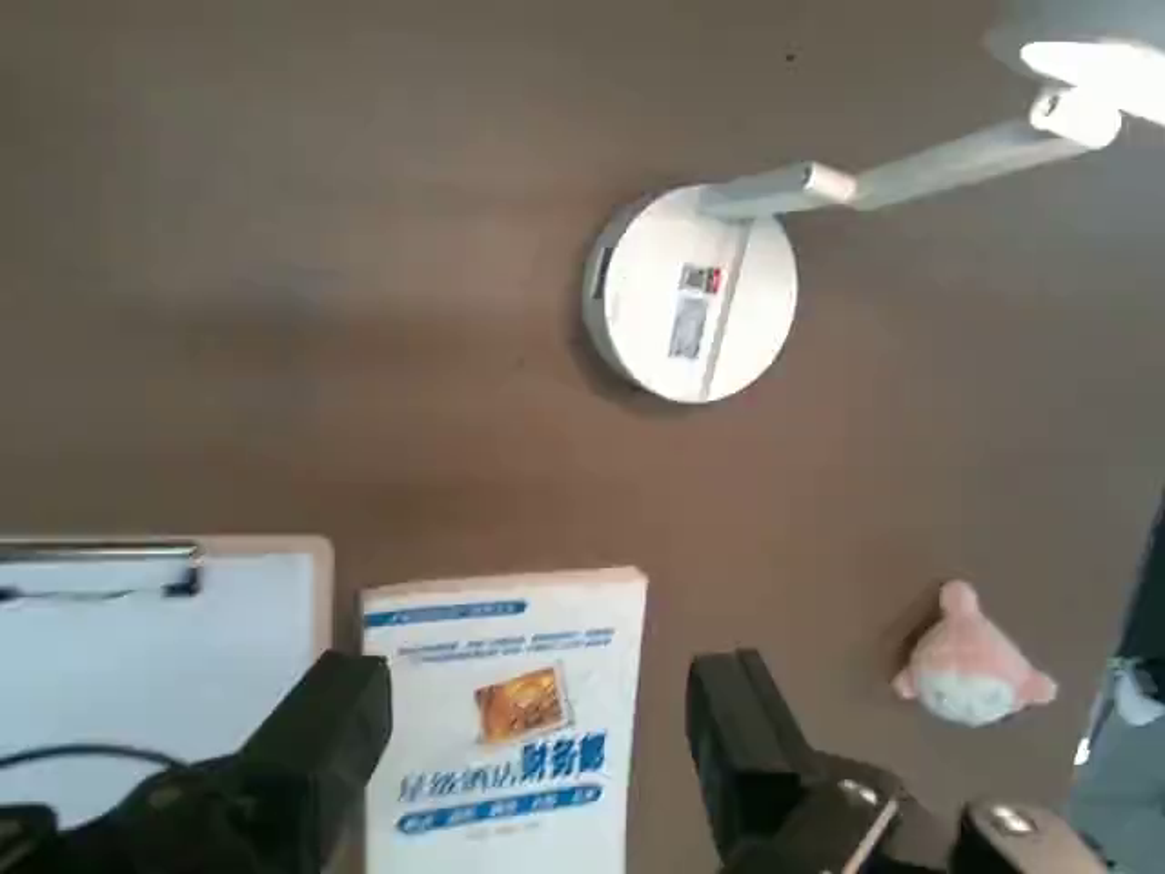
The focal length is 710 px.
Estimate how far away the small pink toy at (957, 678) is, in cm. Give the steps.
Actual size ≈ 8.1 cm
Edge pixels: (924, 708), (1006, 635)
Apparent size = √((1006 - 924)² + (708 - 635)²) = 110 px
Depth = focal length × actual size / apparent size = 710 × 8.1 / 110 = 52.3 cm
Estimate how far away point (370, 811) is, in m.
0.42
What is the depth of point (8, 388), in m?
0.32
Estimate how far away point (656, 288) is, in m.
0.37
